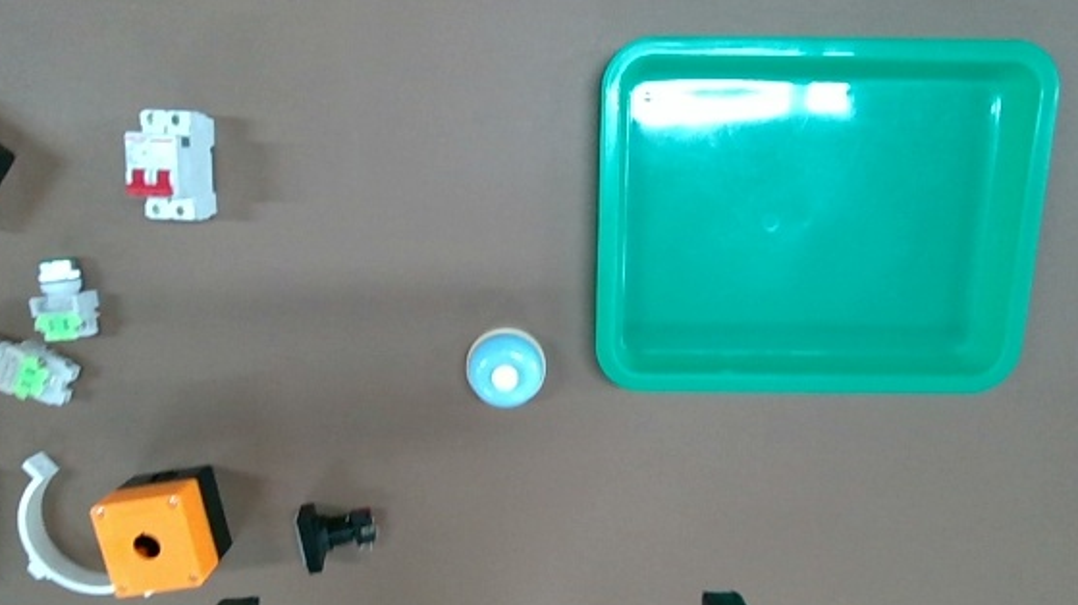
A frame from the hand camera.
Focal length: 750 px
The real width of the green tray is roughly 0.329 m.
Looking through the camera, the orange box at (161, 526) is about 0.570 m away.
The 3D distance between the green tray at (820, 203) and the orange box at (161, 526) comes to 0.568 m.
